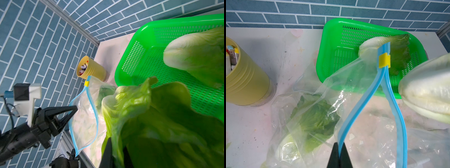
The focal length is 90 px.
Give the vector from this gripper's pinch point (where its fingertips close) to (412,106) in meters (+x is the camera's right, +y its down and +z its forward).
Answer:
(0.104, -0.027, 0.038)

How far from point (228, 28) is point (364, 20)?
0.577 m

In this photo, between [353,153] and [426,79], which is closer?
[426,79]

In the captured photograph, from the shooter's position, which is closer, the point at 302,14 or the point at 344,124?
the point at 344,124

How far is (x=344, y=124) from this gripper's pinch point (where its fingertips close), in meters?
0.020

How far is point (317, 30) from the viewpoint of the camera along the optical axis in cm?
45.3

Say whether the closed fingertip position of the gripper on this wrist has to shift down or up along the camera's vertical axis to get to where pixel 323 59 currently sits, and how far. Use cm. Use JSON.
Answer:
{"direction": "up", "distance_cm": 12.5}

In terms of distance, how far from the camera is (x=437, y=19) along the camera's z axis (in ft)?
1.700

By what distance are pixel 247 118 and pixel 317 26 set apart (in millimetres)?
430

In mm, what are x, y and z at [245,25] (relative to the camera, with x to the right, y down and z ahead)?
(-383, -228, 412)

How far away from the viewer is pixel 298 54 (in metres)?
0.393

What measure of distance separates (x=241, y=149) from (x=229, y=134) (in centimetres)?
5.5

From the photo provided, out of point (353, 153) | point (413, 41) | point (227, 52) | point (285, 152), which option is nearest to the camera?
point (227, 52)

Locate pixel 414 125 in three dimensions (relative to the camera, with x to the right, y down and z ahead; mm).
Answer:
(286, 144, 338)

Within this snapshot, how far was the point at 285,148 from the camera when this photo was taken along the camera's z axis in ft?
0.796

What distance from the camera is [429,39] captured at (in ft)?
1.809

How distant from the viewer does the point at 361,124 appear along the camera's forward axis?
0.316m

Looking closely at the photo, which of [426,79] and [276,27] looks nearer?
[426,79]

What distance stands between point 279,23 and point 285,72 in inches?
8.78

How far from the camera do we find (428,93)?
11.6 centimetres

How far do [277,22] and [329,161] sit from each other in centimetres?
52.5

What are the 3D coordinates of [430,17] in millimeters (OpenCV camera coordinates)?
(474, -320, 500)

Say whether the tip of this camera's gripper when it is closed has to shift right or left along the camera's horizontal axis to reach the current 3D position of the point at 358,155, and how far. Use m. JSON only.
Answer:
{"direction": "right", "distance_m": 0.062}

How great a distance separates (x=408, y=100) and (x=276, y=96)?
35.7cm

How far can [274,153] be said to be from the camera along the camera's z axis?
247 millimetres

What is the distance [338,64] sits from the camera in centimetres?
39.3

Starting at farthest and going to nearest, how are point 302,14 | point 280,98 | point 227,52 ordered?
1. point 302,14
2. point 280,98
3. point 227,52
